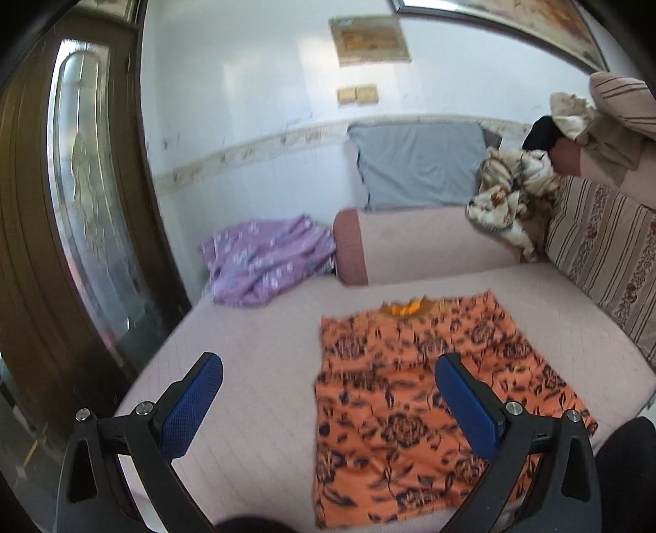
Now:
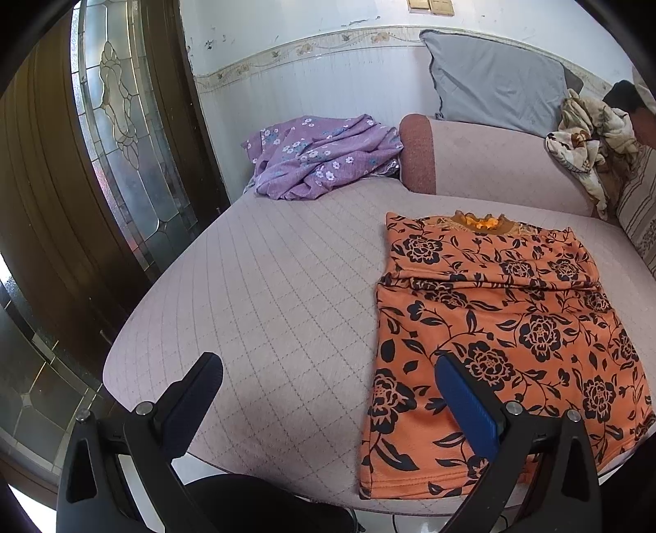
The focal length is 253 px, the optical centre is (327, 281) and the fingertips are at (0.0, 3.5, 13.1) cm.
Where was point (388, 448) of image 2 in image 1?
[332, 493]
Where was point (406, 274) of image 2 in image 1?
[337, 370]
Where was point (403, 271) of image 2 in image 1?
[335, 368]
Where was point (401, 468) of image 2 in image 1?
[344, 506]
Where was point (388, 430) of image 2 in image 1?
[330, 481]
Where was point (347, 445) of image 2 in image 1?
[305, 494]
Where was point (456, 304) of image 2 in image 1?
[378, 387]
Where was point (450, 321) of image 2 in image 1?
[373, 401]
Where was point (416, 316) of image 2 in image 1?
[345, 401]
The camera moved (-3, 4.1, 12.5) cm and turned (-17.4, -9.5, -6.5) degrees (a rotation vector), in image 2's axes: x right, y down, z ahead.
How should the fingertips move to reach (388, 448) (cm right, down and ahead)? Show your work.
In image 1: (332, 493)
Lens distortion: too large to triangulate
Estimated depth ≈ 19.5 cm
Right of the camera ≈ 5.7 cm
Down from the camera ≈ 15.7 cm
From the fingertips = (right, down, depth) - fingertips = (5.7, 15.7, 19.5) - (0.0, 3.5, 13.1) = (5.7, 12.2, 6.4) cm
Would the fingertips close on that exact spot? no
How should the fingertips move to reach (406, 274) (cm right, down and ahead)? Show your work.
In image 1: (337, 370)
Lens distortion: too large to triangulate
Estimated depth ≈ 36.4 cm
Right of the camera ≈ 11.8 cm
Down from the camera ≈ -1.1 cm
From the fingertips = (right, down, depth) - fingertips = (11.8, -1.1, 36.4) - (0.0, 3.5, 13.1) = (11.8, -4.6, 23.3) cm
Would the fingertips close on that exact spot? no
